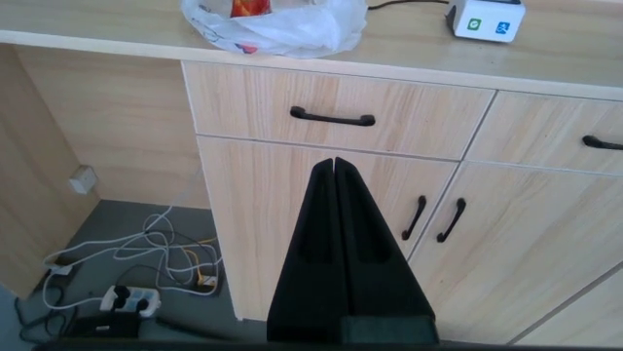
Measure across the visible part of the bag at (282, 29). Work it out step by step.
Physical size ≈ 21.2 cm
Edge pixels: (197, 29), (362, 29)
Size in pixels = 362 - 197 = 165 px
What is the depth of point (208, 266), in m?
1.211
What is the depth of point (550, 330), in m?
0.954
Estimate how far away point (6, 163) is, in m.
0.972
